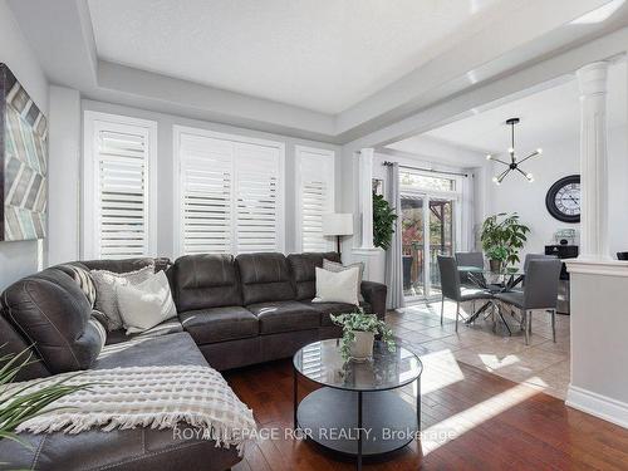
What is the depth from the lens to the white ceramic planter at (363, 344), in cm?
203.1
